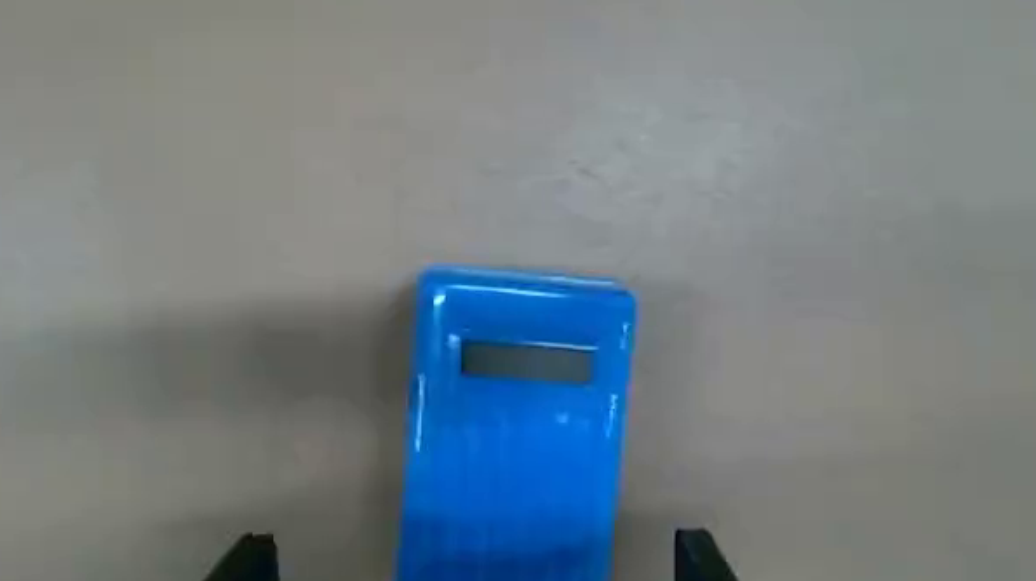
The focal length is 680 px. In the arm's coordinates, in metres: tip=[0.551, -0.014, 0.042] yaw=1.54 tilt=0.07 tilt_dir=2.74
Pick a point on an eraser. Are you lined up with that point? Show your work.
Eraser: pixel (518, 480)
Spot straight below the gripper: (482, 531)
Gap right in the image: about 0.009 m
Gap up in the image: about 0.012 m
Image right, in the arm's axes = (cos(yaw), sin(yaw)) = (cos(1.54), sin(1.54)) = (0.031, 1.000)
Image up, in the arm's axes = (-sin(yaw), cos(yaw)) = (-1.000, 0.031)
Move = gap right * image right + gap up * image up = 0.009 * (0.031, 1.000) + 0.012 * (-1.000, 0.031) = (-0.012, 0.009) m
Target = tip + move = (0.551, -0.014) + (-0.012, 0.009) = (0.539, -0.005) m
Distance to move = sqrt((-0.012)^2 + 0.009^2) = 0.015 m
Lined up (within 0.02 m)? 0.015 < 0.02, so yes
